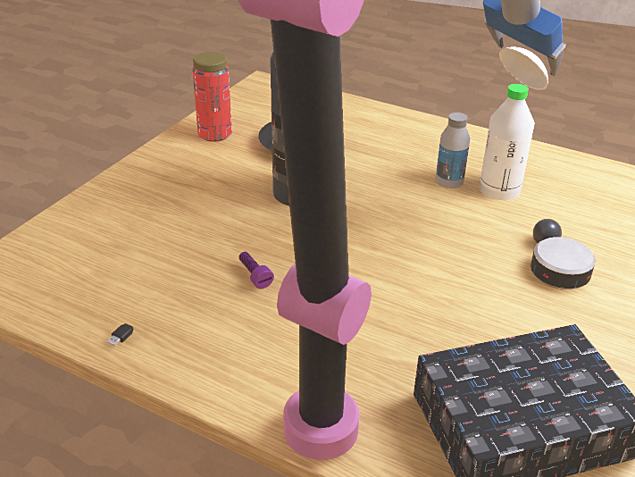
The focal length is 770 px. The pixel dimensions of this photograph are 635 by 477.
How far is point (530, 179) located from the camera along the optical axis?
131.4cm

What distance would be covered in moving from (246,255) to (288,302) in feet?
1.202

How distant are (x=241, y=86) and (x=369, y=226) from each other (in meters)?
0.552

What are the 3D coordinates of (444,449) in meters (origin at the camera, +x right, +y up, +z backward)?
(0.139, -0.231, -0.841)

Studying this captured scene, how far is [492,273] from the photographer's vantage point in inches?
43.45

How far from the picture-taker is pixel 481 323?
3.337ft

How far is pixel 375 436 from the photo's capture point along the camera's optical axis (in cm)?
86.2

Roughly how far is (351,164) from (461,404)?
61.7 cm

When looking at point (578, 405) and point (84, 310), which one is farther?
point (84, 310)

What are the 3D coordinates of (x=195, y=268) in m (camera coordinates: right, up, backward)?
(-0.175, -0.043, -1.103)

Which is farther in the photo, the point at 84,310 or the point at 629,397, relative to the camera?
the point at 84,310

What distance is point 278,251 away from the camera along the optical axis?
1.138m

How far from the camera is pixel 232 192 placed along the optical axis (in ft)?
4.155

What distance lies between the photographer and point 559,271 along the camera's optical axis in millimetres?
1059

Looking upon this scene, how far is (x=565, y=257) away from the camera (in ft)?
3.541

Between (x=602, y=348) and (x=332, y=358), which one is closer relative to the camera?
(x=332, y=358)

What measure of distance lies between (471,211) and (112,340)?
59.4cm
